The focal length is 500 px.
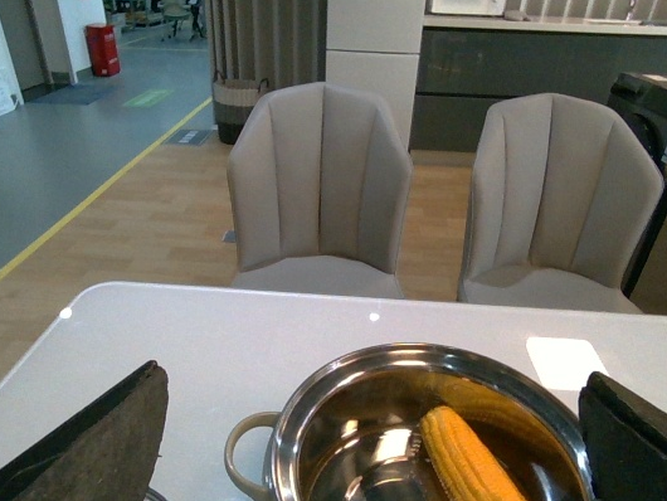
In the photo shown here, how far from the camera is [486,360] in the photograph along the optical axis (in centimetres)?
43.6

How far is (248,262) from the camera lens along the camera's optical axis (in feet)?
4.607

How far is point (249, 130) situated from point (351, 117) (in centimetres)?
26.7

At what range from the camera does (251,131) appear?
1.299 metres

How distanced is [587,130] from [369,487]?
117.5cm

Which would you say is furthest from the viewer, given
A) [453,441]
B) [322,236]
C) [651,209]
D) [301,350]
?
[322,236]

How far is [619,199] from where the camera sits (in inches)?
49.82

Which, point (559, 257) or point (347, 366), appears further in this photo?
point (559, 257)

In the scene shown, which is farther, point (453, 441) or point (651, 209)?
point (651, 209)

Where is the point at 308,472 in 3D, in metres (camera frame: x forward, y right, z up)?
(0.386, -0.019, -0.175)

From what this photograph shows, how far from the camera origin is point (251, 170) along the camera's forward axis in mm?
1313

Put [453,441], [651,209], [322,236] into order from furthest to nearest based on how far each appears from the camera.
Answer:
[322,236]
[651,209]
[453,441]

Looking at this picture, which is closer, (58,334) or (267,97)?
(58,334)

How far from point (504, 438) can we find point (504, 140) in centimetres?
100.6

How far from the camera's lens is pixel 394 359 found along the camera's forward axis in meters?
0.433

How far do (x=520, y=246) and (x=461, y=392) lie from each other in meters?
1.048

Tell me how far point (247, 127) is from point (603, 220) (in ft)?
3.113

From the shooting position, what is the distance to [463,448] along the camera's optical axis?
401mm

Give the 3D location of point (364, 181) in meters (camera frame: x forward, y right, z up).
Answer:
(1.361, 0.082, 0.182)

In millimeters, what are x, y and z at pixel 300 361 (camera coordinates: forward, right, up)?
(648, -43, -145)

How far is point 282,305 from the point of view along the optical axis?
2.481ft

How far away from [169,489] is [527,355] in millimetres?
476

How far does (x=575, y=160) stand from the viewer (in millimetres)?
1300
